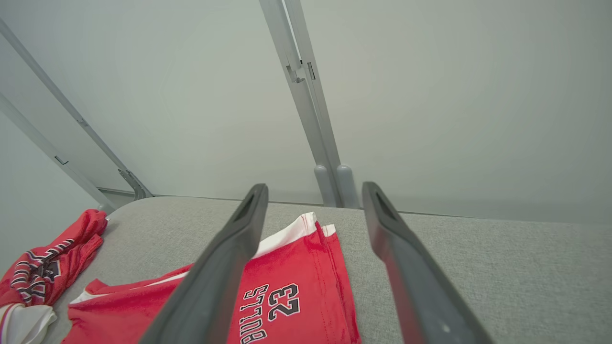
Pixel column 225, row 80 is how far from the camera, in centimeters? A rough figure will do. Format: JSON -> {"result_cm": 58}
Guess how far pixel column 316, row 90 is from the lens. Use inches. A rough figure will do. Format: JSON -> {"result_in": 20}
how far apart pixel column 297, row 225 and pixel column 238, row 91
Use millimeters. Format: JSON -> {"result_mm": 430}
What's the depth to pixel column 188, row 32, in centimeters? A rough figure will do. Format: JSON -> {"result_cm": 53}
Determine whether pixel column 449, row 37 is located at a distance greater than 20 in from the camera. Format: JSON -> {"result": false}
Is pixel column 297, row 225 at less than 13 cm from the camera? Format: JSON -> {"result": false}
